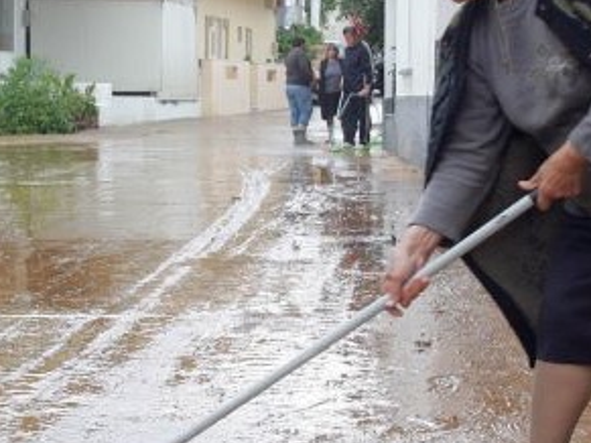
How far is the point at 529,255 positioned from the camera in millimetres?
4596

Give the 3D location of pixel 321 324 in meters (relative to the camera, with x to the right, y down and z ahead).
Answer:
(0.12, 0.48, 8.10)

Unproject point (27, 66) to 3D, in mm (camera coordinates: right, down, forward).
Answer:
(-4999, -2897, 31999)

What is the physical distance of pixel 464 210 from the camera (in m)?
4.55

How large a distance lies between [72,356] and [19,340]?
1.61ft

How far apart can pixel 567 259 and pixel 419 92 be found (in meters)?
15.9

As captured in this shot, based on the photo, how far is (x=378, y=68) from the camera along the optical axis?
28.8 metres

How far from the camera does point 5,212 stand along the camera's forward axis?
14.0m

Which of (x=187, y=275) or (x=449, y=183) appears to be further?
(x=187, y=275)

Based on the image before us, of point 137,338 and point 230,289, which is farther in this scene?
point 230,289

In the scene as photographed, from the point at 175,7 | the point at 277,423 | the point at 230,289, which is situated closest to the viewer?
the point at 277,423

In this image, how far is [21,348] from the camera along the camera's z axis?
7455 millimetres

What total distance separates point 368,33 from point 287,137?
3.56 m

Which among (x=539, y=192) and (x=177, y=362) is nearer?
(x=539, y=192)

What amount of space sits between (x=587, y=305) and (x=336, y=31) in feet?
221

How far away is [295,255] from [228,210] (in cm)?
335

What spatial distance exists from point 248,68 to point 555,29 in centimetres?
4636

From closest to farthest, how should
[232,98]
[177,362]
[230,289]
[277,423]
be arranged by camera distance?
[277,423] → [177,362] → [230,289] → [232,98]

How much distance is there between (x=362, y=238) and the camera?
11961 mm

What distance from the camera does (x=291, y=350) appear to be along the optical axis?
742cm

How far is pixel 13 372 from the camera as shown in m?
6.90

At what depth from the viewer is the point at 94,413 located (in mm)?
6118

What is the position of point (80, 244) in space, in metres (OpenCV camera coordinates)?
(-1.44, 0.16, 11.49)
